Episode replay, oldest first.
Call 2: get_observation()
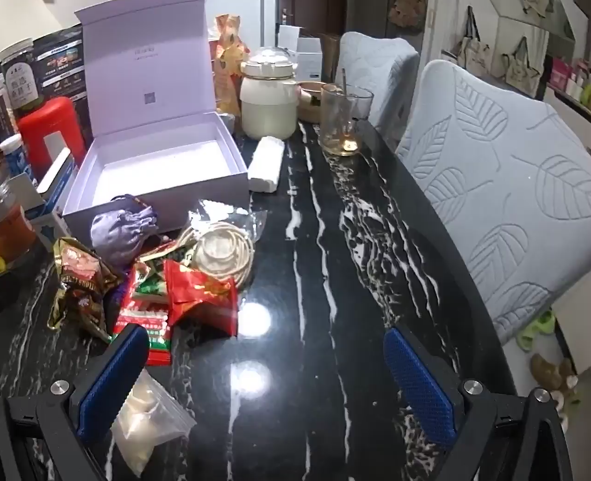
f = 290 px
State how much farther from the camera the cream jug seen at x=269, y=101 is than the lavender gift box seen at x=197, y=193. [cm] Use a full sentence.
The range offset of the cream jug seen at x=269, y=101 beyond the lavender gift box seen at x=197, y=193 is 12.0 cm.

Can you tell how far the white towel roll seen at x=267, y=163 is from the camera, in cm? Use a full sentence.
The camera is separated from the white towel roll seen at x=267, y=163 by 38.8 cm.

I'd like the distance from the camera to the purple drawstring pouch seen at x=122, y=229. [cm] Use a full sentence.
Seen from the camera, the purple drawstring pouch seen at x=122, y=229 lies at a depth of 24.4 cm.

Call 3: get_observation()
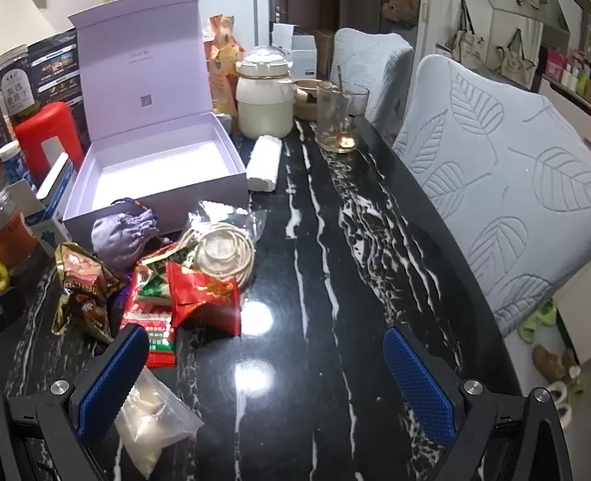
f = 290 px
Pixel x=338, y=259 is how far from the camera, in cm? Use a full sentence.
The estimated depth of pixel x=338, y=259 from the camera is 29.8 cm.

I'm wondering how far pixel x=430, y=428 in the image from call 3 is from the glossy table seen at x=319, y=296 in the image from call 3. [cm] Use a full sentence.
A straight line from the glossy table seen at x=319, y=296 in the image from call 3 to pixel x=430, y=428 in the image from call 3 would be 20.0 cm long.

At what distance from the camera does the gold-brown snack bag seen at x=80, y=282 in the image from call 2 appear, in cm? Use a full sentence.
The image puts the gold-brown snack bag seen at x=80, y=282 in the image from call 2 at a depth of 18.6 cm.

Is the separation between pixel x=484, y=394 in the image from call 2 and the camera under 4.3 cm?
No.

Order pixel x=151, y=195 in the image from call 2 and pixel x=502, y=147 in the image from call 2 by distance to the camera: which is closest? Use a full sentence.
The nearer to the camera, of pixel x=151, y=195 in the image from call 2 and pixel x=502, y=147 in the image from call 2, is pixel x=151, y=195 in the image from call 2.

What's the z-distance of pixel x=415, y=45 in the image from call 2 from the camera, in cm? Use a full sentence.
Measured from the camera, pixel x=415, y=45 in the image from call 2 is 167.1 cm away.

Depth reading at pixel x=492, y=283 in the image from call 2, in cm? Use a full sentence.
Pixel x=492, y=283 in the image from call 2 lies at roughly 30.9 cm from the camera.

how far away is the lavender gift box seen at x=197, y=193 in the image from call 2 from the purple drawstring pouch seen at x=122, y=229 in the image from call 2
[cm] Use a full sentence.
The vector from the purple drawstring pouch seen at x=122, y=229 in the image from call 2 to the lavender gift box seen at x=197, y=193 in the image from call 2 has a length of 9.0 cm.

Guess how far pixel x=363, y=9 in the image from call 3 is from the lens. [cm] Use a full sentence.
Measured from the camera, pixel x=363, y=9 in the image from call 3 is 245.2 cm away.

